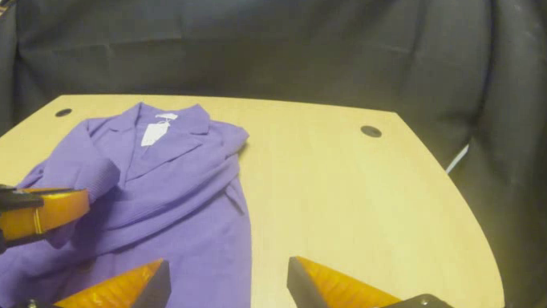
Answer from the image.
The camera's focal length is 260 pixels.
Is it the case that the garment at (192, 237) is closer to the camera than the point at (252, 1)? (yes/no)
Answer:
yes
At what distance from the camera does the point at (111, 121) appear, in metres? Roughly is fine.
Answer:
0.51 m
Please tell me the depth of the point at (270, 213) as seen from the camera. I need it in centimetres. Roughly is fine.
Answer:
35 cm
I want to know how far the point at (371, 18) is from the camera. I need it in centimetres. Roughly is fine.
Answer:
55 cm
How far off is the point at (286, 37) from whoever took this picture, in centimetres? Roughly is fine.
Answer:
60 cm
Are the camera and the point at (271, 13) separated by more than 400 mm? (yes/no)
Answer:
yes
